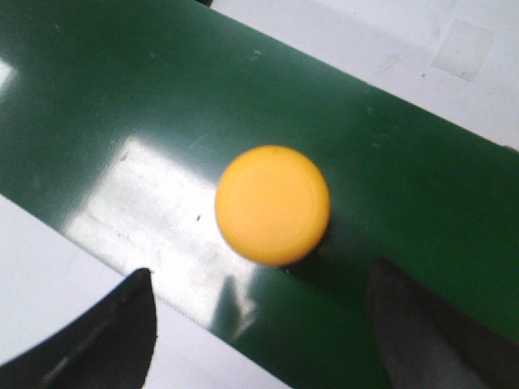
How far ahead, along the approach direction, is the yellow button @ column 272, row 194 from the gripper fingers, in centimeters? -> Estimated 1.9 centimeters.
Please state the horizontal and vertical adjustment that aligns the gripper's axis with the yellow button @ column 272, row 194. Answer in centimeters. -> You'd move 0.2 centimeters right and 2.4 centimeters up.
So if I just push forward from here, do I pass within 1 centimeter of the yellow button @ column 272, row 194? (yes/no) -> no
